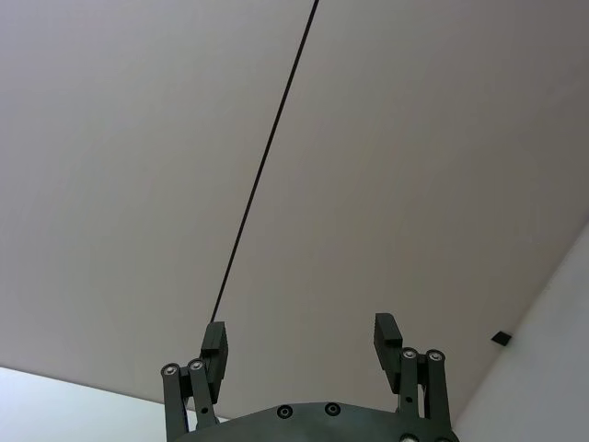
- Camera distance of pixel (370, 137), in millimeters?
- Around 418 millimeters
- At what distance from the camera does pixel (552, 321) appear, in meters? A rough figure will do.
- Around 0.48 meters
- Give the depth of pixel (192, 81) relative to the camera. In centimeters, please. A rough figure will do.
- Around 39 centimeters
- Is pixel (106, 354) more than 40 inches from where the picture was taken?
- No
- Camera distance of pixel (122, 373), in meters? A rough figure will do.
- Around 0.51 meters
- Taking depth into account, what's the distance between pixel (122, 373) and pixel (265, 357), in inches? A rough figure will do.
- Around 8 inches
